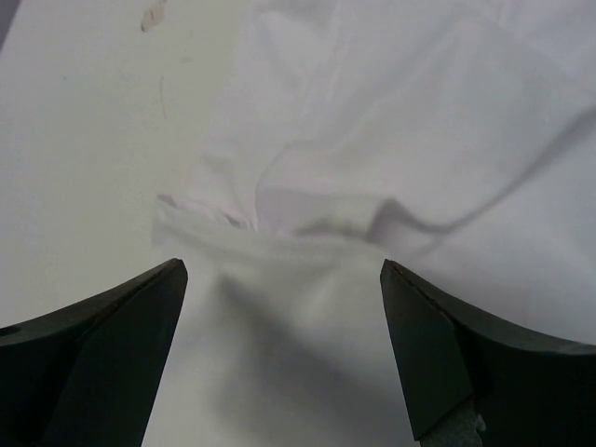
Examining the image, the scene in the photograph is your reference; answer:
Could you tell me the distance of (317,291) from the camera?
19.1 cm

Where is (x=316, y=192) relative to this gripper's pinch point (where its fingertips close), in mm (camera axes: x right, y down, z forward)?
(16, -37, 52)

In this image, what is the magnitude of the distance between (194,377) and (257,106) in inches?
6.75

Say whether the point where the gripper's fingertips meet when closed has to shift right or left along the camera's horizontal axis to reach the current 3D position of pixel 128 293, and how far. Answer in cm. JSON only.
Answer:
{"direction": "left", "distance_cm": 4.1}

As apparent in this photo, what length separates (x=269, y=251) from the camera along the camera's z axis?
0.208 m

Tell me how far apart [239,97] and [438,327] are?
20.0cm

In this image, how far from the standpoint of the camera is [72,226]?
30.3 cm

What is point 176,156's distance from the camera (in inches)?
10.16

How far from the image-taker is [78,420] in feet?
0.256

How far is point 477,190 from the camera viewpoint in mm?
163

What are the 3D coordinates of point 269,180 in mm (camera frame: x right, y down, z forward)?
(-17, -29, 217)

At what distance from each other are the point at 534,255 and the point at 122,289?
155 mm

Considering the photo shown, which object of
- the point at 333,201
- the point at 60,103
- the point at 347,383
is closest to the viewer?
the point at 347,383

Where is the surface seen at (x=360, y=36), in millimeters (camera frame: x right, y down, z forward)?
(35, -109, 205)

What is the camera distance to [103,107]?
1.022 feet

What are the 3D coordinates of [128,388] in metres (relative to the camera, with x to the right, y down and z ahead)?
(-0.047, 0.044, 0.100)

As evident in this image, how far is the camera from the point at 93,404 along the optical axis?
0.272 ft

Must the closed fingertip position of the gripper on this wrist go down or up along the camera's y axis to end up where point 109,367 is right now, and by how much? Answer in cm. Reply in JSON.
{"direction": "down", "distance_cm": 1.8}

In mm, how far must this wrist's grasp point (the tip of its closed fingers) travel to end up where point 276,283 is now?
55

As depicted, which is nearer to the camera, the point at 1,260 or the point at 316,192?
the point at 316,192

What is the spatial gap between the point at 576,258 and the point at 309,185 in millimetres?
126

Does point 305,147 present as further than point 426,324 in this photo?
Yes

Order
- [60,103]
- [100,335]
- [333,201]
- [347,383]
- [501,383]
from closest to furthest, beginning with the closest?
[501,383] → [100,335] → [347,383] → [333,201] → [60,103]

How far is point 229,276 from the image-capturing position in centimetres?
21.8

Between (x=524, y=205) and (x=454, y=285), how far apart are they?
0.147 feet

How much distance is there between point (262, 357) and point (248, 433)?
4.1 centimetres

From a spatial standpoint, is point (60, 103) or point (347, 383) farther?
point (60, 103)
